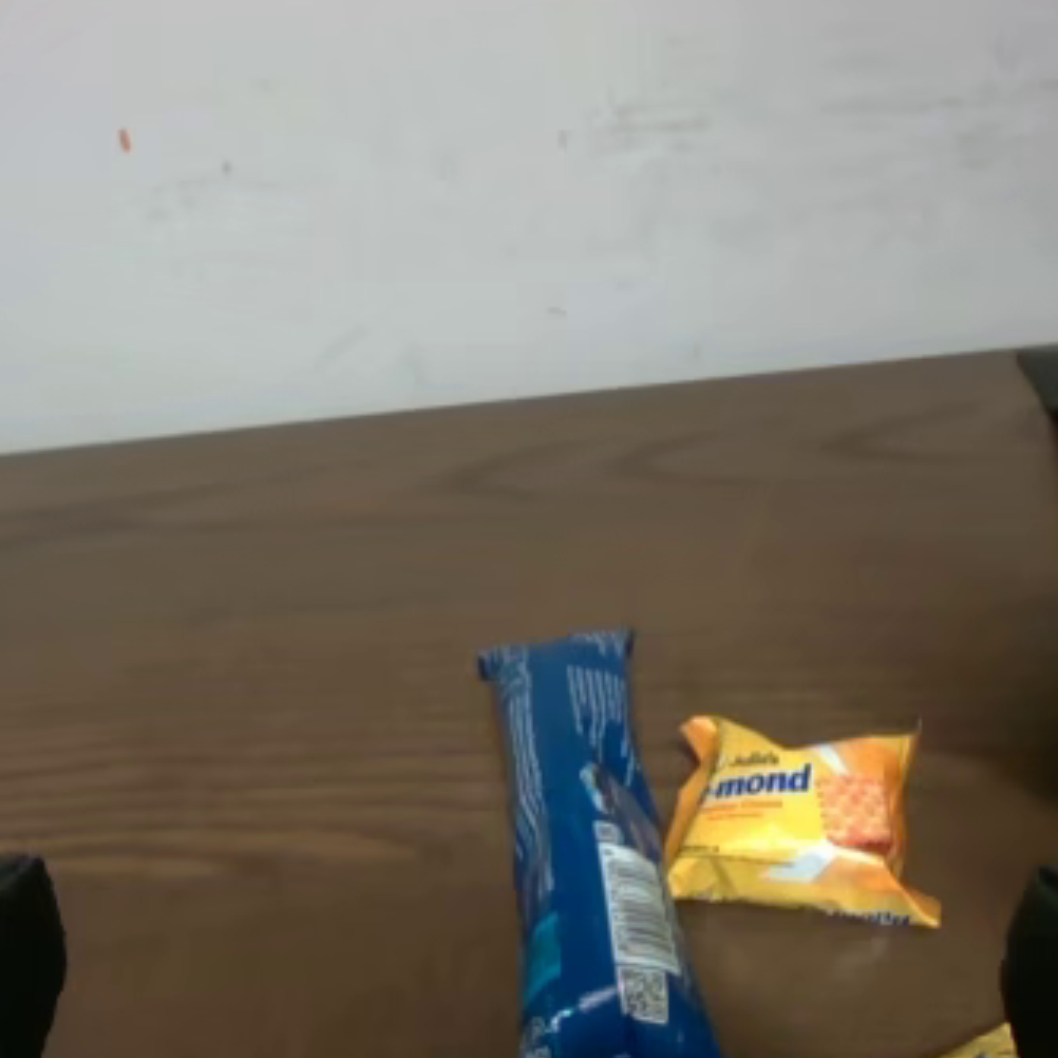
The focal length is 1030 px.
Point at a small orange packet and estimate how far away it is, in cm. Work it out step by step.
Location: (799, 831)
Opposite edges: (675, 810), (906, 829)
Apparent size = √((906 − 675)² + (829 − 810)²) = 232 px
Physical size ≈ 6.2 cm
Distance = focal length × physical size / apparent size = 1030 × 6.2 / 232 = 27.5 cm
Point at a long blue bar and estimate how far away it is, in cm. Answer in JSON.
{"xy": [597, 882], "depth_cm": 25.2}
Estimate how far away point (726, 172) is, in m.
0.552
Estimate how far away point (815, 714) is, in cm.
35.3
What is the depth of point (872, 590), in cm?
41.0
